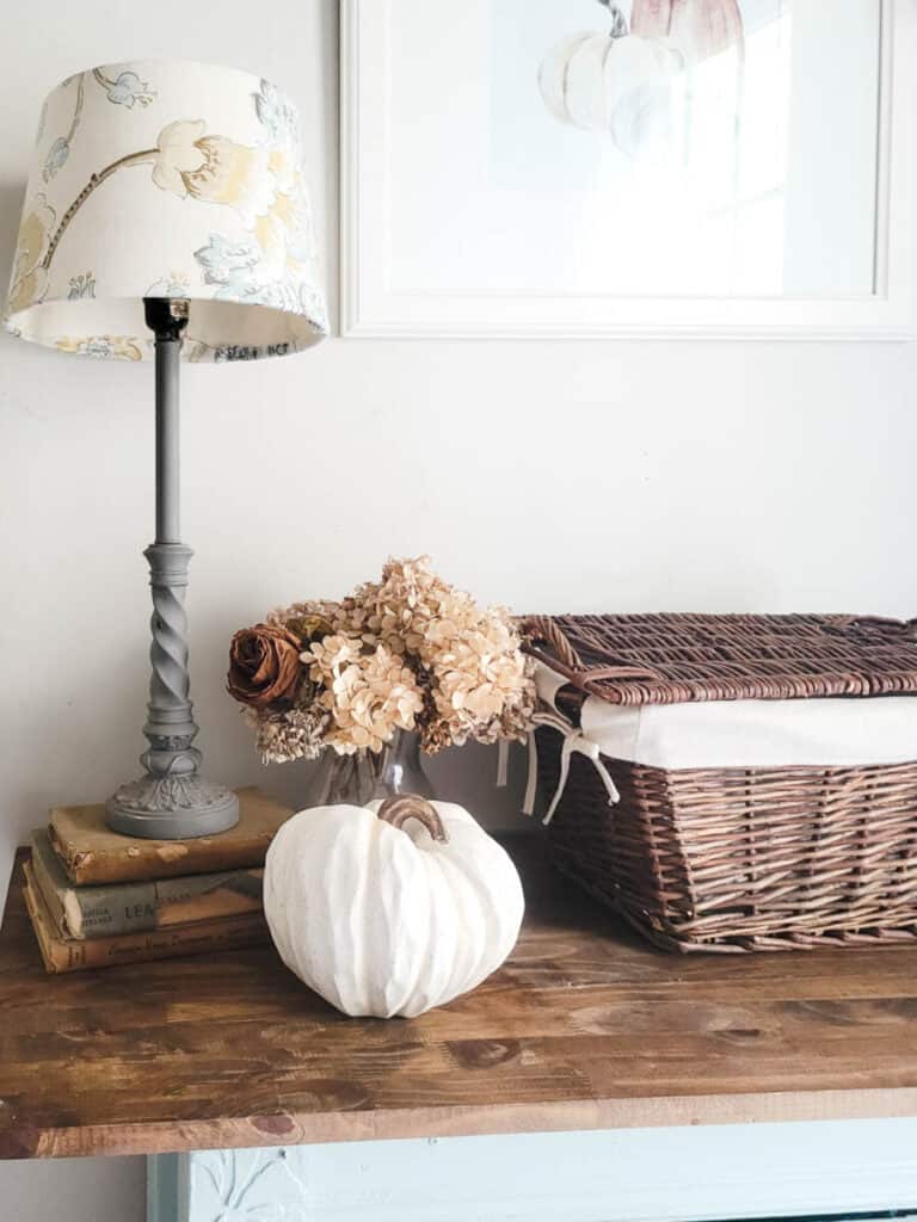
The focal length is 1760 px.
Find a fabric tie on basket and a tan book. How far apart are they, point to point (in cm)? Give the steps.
Fabric tie on basket: at (566, 751), depth ≈ 118.9 cm
Tan book: at (136, 943), depth ≈ 115.1 cm
Gap in the image plane ≈ 30.9 cm
Depth gap = 118.9 - 115.1 = 3.8 cm
Distance = sqrt(gap in the image plane^2 + depth gap^2) = sqrt(30.9^2 + 3.8^2) = 31.1 cm
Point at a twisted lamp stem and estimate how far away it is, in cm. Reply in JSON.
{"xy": [168, 650], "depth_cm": 123.2}
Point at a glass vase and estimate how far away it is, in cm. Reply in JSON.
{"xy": [369, 773], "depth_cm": 123.3}
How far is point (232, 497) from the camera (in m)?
1.404
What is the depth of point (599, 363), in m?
1.444
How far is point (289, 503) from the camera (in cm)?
141.1
